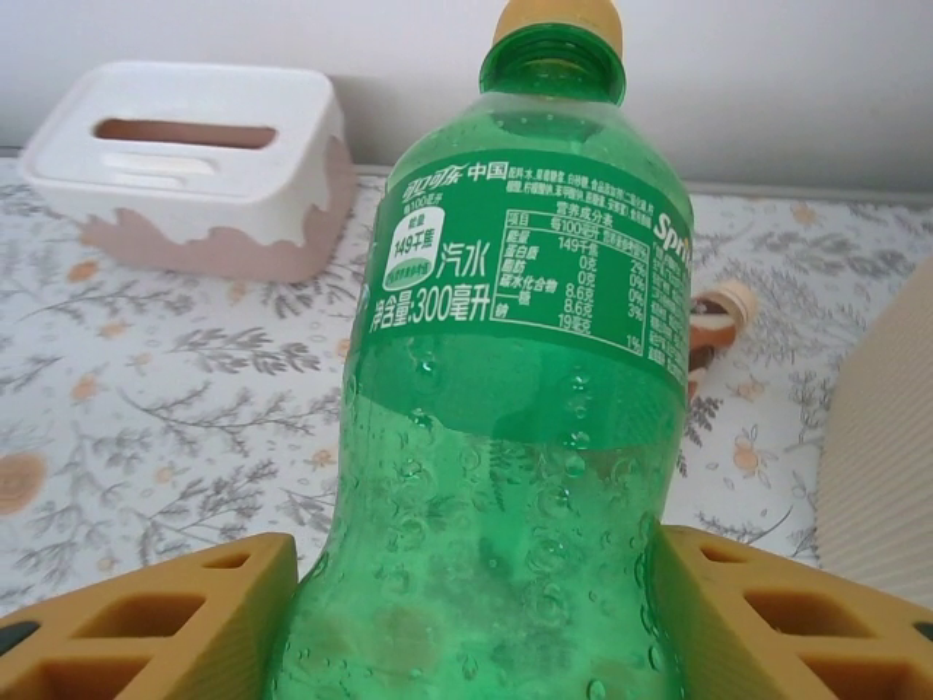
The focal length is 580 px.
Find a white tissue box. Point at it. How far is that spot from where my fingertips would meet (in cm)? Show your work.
Where the fingertips would meet: pixel (471, 558), depth: about 9.4 cm
White tissue box: pixel (206, 168), depth: about 35.0 cm
Ahead = object depth - fingertip depth = 35.0 - 9.4 = 25.6 cm
Right of the fingertips: about -16.1 cm
Down from the fingertips: about -14.5 cm
Distance = sqrt(ahead^2 + right^2 + down^2) = sqrt(25.6^2 + (-16.1)^2 + (-14.5)^2) = 33.5 cm
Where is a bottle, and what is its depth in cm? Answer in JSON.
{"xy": [516, 371], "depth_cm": 7.7}
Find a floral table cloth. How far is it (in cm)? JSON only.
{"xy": [169, 400], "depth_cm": 37.1}
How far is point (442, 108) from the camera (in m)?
0.454
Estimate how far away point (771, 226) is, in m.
0.403
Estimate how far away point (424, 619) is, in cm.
7.0
